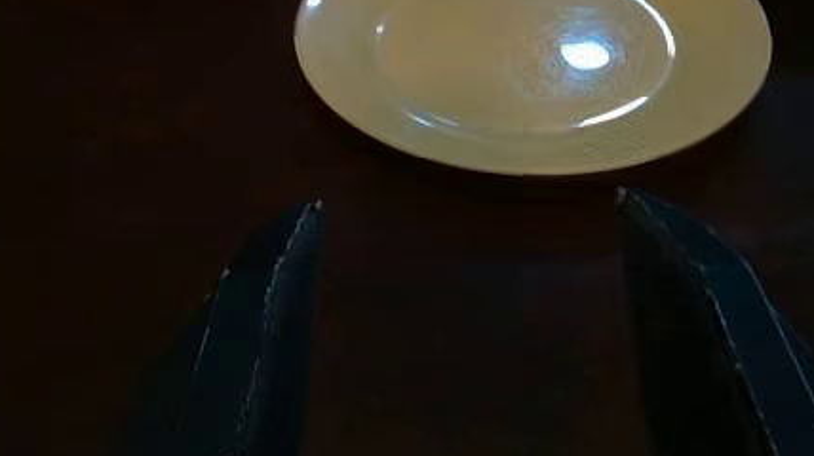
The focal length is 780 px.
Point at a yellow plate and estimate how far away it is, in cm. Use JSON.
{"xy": [529, 37], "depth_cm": 36.1}
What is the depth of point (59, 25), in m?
0.403
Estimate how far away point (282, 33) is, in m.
0.387
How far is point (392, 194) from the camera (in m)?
0.303
